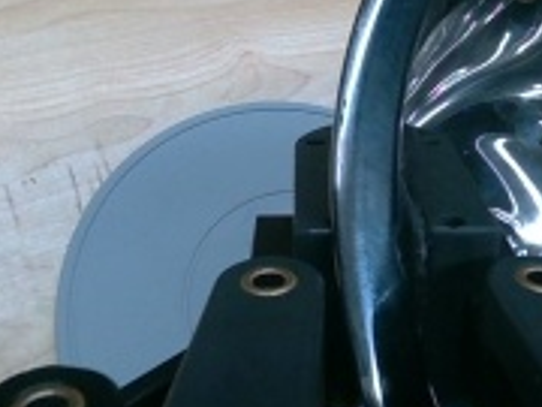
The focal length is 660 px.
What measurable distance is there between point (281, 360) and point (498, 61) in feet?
0.34

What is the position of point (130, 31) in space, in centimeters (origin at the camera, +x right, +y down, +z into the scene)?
(-5.2, -6.5, 25.3)

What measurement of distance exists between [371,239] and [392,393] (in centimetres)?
1.8

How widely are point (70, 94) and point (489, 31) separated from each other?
0.504 feet

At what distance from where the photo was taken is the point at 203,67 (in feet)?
0.84

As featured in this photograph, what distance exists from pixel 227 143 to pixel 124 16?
2.57 inches

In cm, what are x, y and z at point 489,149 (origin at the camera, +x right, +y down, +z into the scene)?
(5.0, -1.2, 14.7)

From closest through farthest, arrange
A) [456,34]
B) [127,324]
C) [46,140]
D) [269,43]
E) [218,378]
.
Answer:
[218,378]
[456,34]
[127,324]
[46,140]
[269,43]

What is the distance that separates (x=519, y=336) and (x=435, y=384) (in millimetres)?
17

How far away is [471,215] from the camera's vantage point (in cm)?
8.3

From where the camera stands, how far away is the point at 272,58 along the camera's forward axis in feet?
0.87

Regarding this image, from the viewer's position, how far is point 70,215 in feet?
0.72

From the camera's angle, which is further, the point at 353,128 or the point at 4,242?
the point at 4,242

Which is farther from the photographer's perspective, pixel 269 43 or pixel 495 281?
pixel 269 43

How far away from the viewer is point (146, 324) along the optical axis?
20.8 centimetres

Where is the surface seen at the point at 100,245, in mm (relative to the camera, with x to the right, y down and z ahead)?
(-54, 13, 214)

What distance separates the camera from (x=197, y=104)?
0.25 metres

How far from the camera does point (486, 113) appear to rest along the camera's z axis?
0.479ft

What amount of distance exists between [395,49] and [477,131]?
0.07 m

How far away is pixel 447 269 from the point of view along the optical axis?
0.08m

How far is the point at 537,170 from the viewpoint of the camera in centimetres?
14.8

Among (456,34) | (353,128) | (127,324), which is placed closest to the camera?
(353,128)

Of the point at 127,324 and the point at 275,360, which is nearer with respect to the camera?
the point at 275,360
